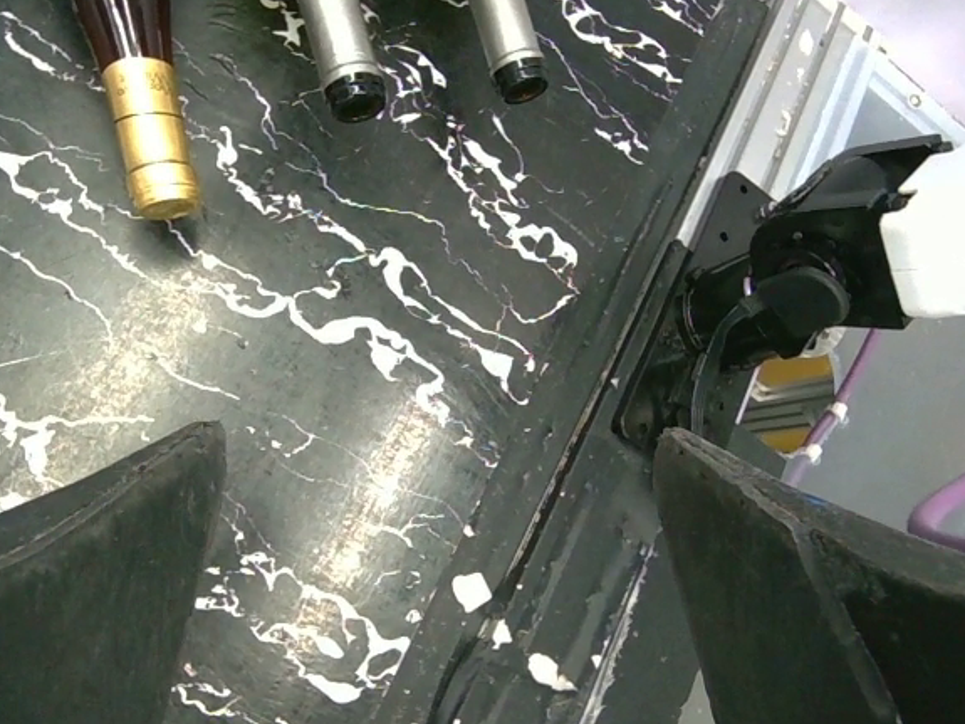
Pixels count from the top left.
**In the photo, do the fingertips sit to the right or to the left of the gold cap at pixel (161, 180)?**
right

**Which lateral direction in the image, right or left, should the wine bottle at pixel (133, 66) be shifted to align with the gripper?**
right

**On screen, relative to the wine bottle, is the gold cap at pixel (161, 180) up or down?**
down

